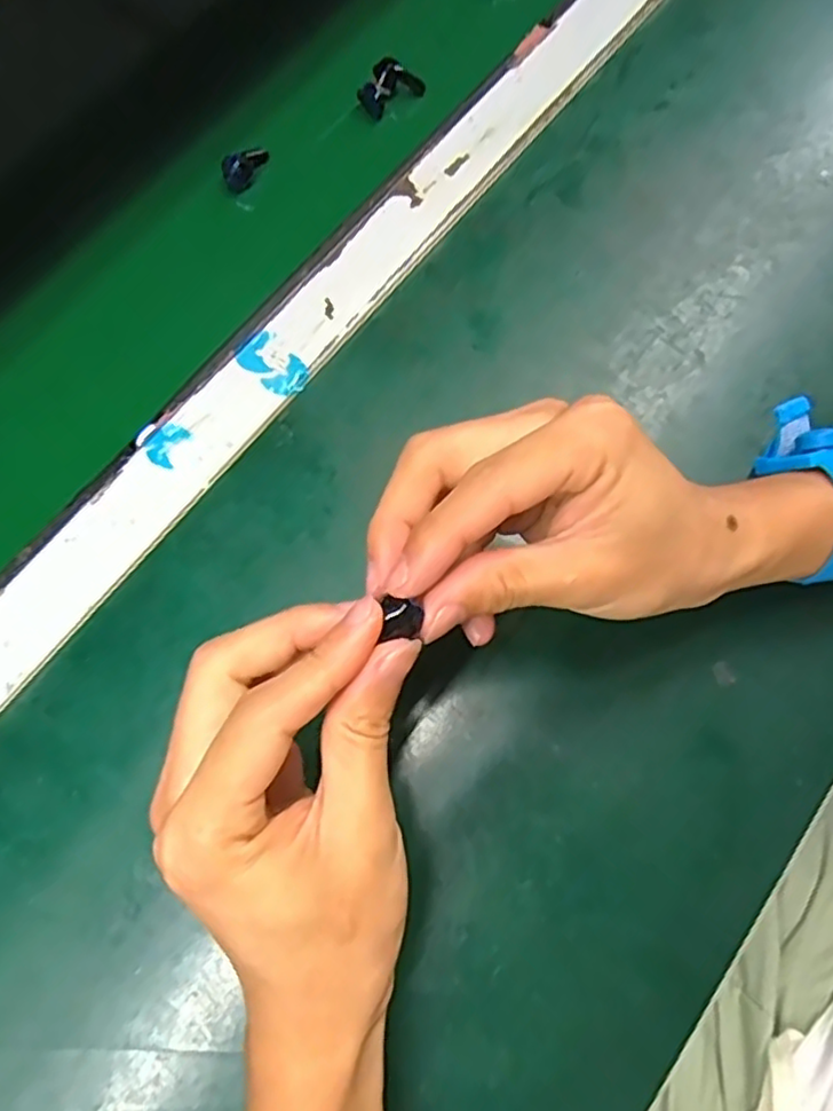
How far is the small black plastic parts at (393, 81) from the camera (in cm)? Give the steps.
Endpoints: (367, 115), (411, 72)
Real size ≈ 3.5 cm
Size in the image = √((411 - 367)² + (115 - 72)²) = 62 px
Focal length ≈ 730 px
Distance = focal length × real size / size in the image = 730 × 3.5 / 62 = 41.2 cm
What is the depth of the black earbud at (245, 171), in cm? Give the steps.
Endpoints: (221, 162), (267, 162)
Real size ≈ 2.5 cm
Size in the image = 267 - 221 = 46 px
Distance = focal length × real size / size in the image = 730 × 2.5 / 46 = 39.7 cm
